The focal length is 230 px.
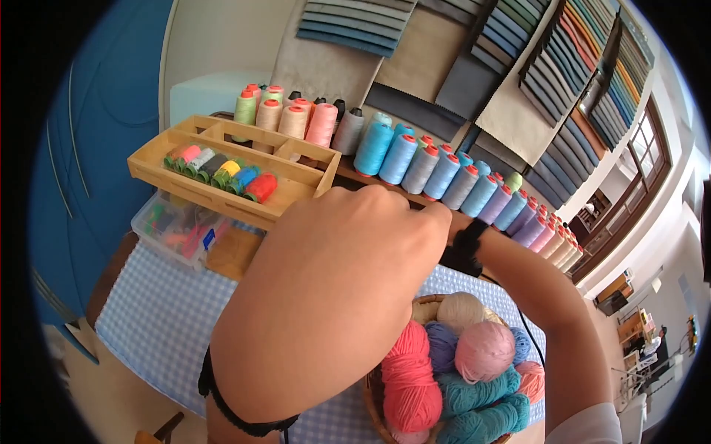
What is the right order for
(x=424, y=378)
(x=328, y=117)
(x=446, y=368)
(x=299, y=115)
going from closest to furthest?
1. (x=424, y=378)
2. (x=446, y=368)
3. (x=299, y=115)
4. (x=328, y=117)

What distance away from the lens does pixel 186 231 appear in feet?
0.921

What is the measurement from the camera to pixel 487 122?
1.393 ft

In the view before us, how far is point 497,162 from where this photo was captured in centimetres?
52.6

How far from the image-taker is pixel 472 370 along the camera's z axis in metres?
0.203

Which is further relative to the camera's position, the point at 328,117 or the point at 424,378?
the point at 328,117

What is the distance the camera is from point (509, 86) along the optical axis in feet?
1.132

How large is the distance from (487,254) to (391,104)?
0.397 metres

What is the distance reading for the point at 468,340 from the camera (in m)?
0.224

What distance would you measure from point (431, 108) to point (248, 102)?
39.4cm

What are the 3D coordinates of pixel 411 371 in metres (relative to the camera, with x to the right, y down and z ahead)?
(0.042, 0.150, 0.209)

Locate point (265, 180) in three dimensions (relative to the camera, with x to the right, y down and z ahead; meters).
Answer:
(-0.125, -0.061, 0.243)

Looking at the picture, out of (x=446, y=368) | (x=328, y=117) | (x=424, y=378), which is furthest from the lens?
(x=328, y=117)

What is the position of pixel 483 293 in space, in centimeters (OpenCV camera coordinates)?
(27.4, 15.0, 49.5)

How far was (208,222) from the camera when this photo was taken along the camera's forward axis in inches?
11.31

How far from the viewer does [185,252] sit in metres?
0.250

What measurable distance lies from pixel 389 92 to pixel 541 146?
413mm

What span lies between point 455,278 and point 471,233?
0.221 m

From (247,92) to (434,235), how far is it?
451 millimetres

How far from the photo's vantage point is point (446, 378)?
22.2 cm

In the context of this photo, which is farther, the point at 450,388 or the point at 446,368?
the point at 446,368

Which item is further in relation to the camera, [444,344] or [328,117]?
[328,117]

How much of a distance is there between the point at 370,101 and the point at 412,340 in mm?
489
